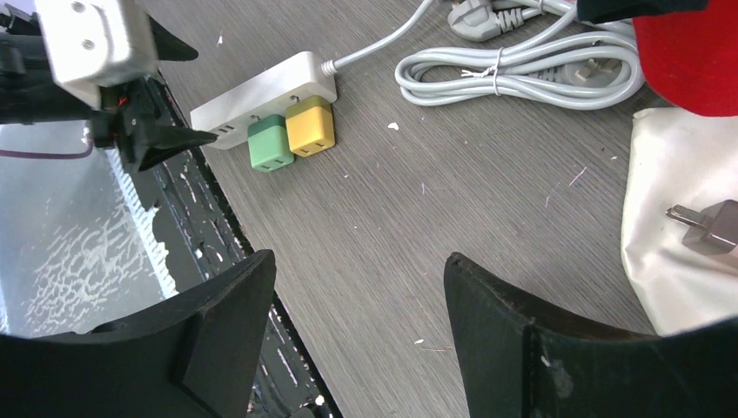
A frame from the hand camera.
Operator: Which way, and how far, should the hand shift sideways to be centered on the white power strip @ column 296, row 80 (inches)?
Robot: 2.2 inches to the left
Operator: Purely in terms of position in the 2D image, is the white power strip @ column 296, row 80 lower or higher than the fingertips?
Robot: higher
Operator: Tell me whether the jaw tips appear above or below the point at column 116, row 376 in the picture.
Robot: above
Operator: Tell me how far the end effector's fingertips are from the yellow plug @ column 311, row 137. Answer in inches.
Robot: 8.6 inches
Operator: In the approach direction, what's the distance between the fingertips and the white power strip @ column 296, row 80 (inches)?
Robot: 8.8 inches
